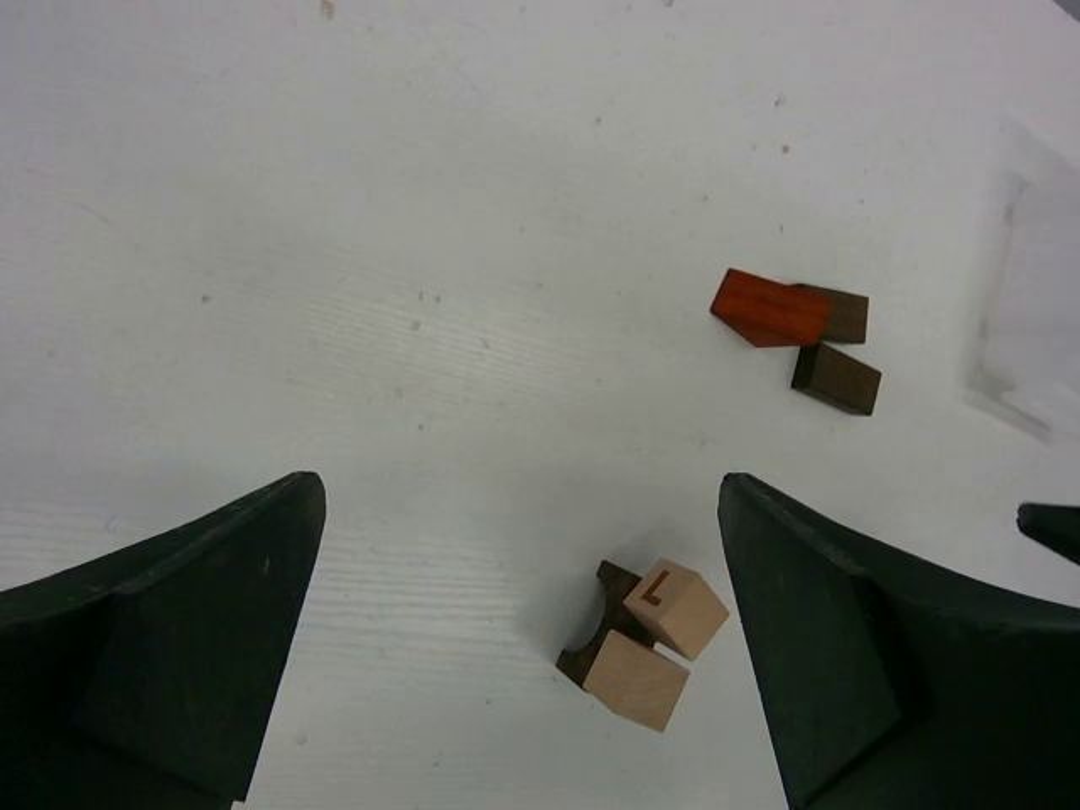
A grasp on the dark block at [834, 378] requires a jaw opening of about 3.1 cm.
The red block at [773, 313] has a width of 3.6 cm.
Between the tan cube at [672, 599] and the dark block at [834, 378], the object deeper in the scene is the dark block.
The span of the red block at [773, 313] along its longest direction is 6.1 cm.
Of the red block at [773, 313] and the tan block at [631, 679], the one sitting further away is the red block.
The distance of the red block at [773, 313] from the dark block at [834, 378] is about 7.2 cm.
